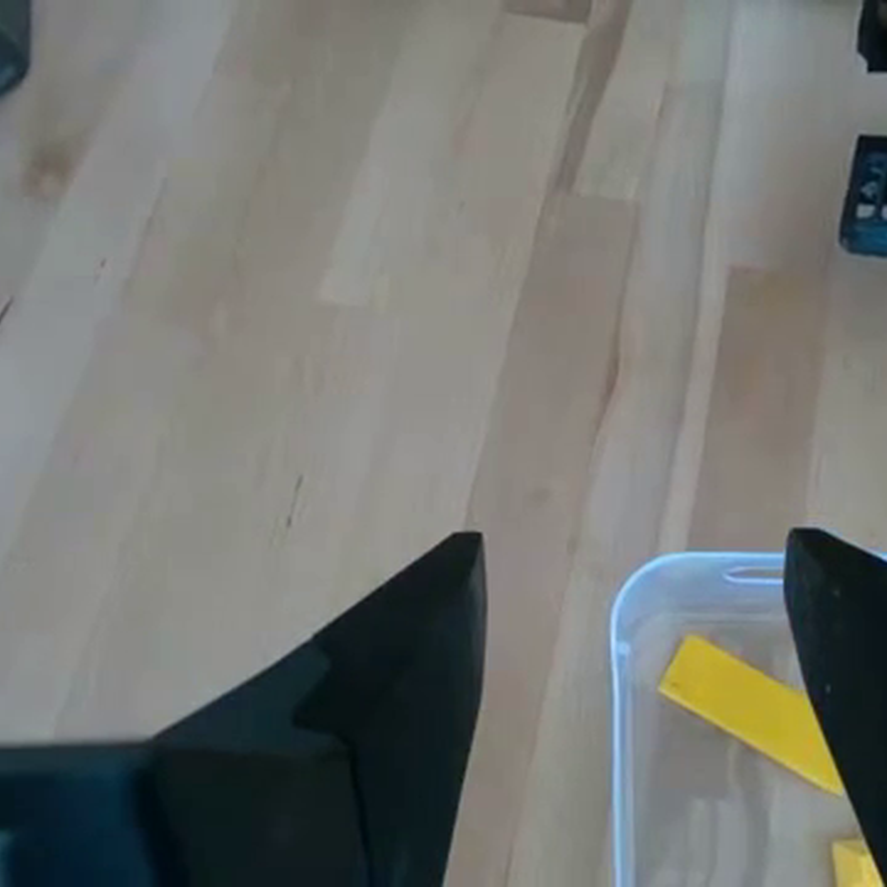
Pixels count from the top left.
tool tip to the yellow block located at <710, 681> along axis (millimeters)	161
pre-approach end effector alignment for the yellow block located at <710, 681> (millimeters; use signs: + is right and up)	(46, -138)
